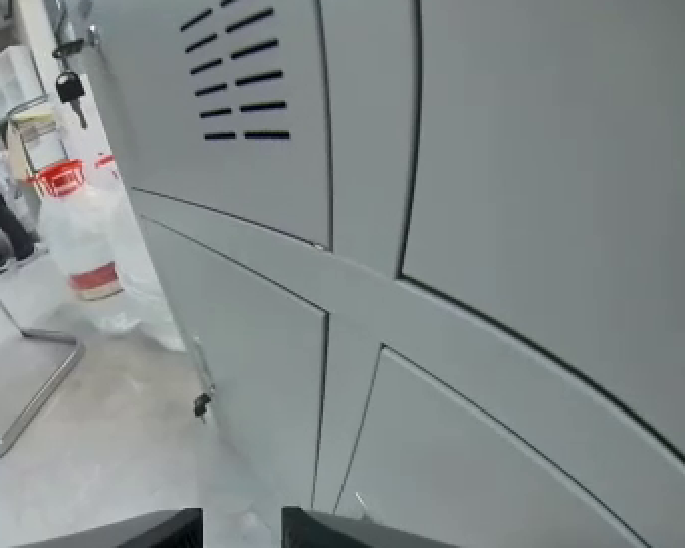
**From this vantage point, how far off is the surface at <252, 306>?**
Somewhere near 20 cm.

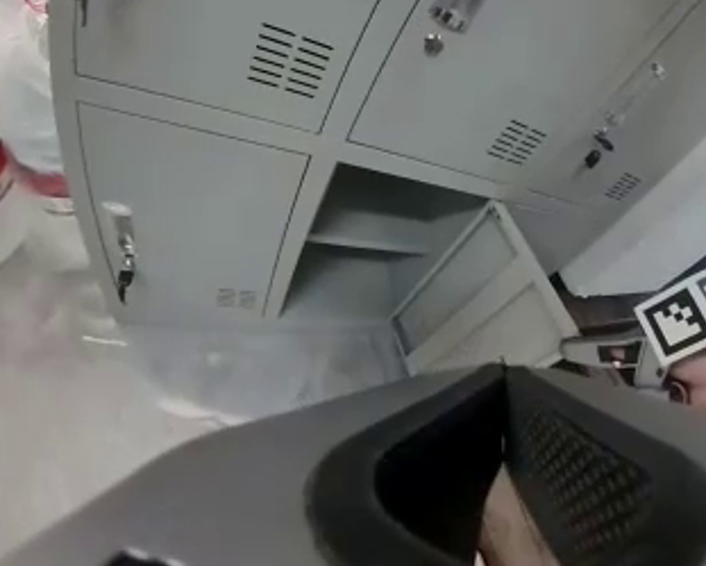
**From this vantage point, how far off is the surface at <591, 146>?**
Somewhere near 38 cm.

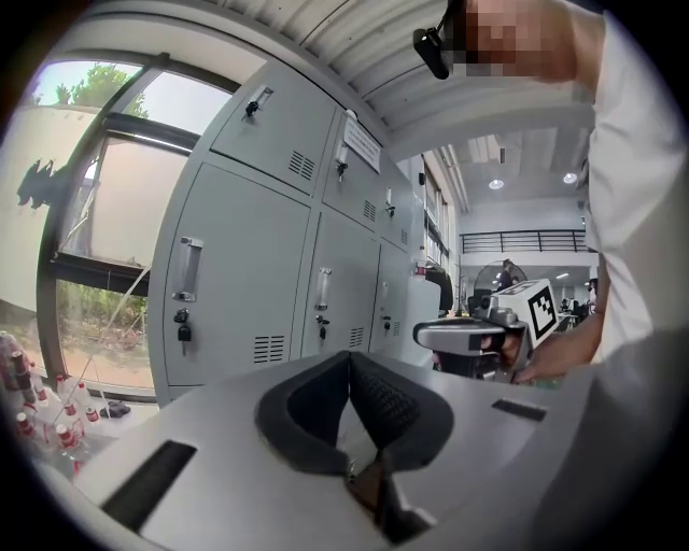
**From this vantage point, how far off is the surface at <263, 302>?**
Somewhere near 31 cm.

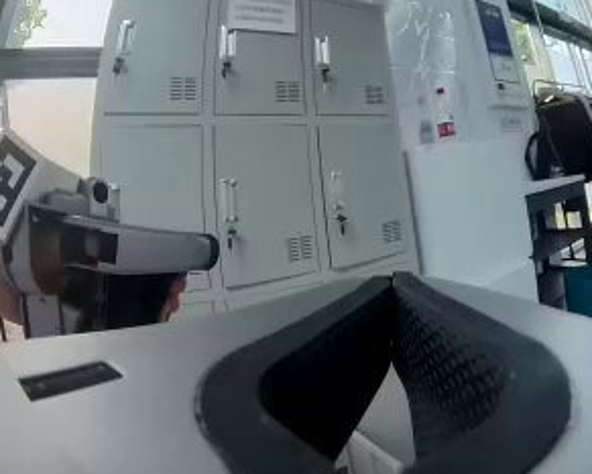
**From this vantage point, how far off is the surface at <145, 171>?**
Somewhere near 78 cm.

